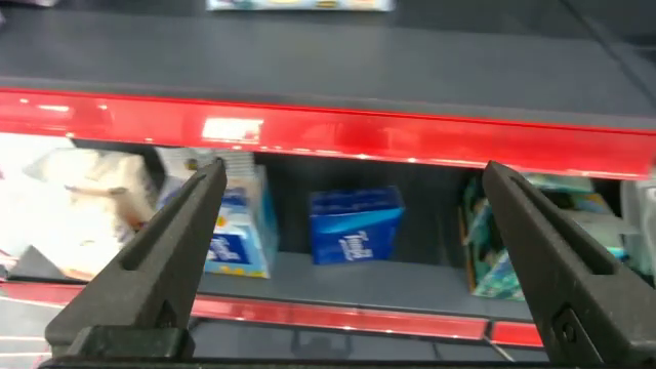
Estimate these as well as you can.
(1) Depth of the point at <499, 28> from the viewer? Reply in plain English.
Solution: It's 0.362 m away.
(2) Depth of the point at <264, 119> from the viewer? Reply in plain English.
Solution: It's 0.277 m away.
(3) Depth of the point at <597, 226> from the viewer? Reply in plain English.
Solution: It's 0.448 m away.
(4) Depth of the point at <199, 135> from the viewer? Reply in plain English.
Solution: It's 0.285 m away.
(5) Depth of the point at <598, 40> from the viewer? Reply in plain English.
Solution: It's 0.346 m away.
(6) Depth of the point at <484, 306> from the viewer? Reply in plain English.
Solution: It's 0.581 m away.
